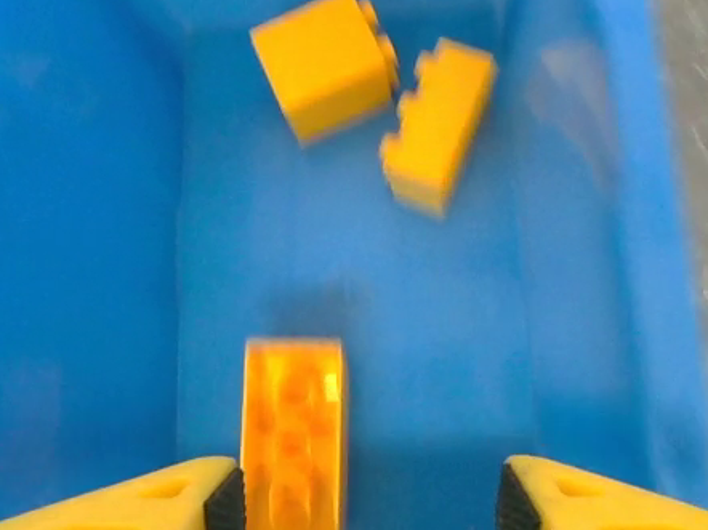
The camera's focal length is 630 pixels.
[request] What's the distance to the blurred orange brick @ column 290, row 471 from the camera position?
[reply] About 19.5 cm
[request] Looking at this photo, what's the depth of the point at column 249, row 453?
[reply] About 19.7 cm
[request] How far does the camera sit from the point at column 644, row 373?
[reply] About 10.8 cm
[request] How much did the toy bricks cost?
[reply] Can't tell from the photo.
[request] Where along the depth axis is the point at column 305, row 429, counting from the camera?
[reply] About 19.7 cm
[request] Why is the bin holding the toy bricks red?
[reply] The bin isn't red; it is blue.
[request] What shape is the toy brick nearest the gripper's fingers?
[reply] It is a rectangular block.
